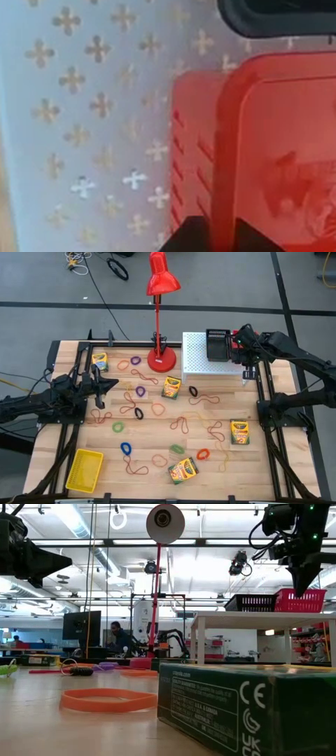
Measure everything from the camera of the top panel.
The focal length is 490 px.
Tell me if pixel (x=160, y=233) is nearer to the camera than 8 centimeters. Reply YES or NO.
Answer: NO
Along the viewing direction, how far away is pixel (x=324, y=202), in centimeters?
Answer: 18.2 centimeters
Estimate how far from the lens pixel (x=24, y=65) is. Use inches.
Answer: 5.2 inches
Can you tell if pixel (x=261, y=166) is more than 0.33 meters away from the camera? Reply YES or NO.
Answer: NO
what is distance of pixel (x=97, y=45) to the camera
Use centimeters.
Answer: 13.8 centimeters
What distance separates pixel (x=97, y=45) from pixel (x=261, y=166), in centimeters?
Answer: 6.9 centimeters
